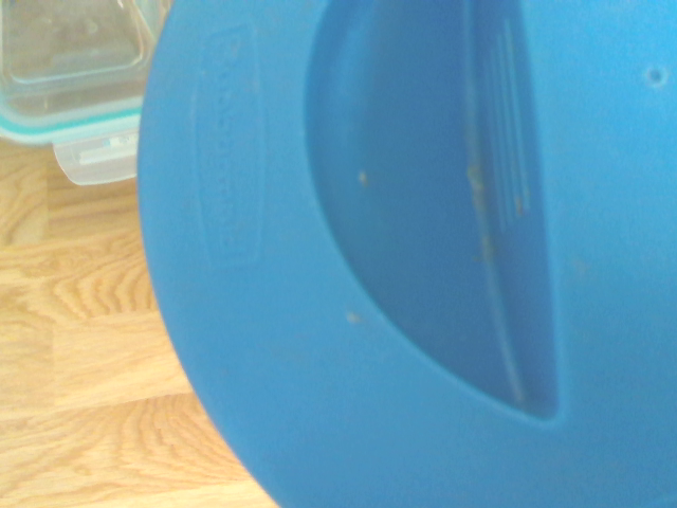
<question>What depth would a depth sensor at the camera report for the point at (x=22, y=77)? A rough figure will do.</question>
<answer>0.35m.</answer>
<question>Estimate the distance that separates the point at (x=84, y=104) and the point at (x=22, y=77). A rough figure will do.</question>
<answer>0.04m.</answer>
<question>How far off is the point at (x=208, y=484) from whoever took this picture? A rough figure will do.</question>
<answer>0.35m.</answer>
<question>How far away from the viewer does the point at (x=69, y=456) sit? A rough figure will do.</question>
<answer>0.35m.</answer>
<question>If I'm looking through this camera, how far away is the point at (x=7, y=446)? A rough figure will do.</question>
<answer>0.36m.</answer>
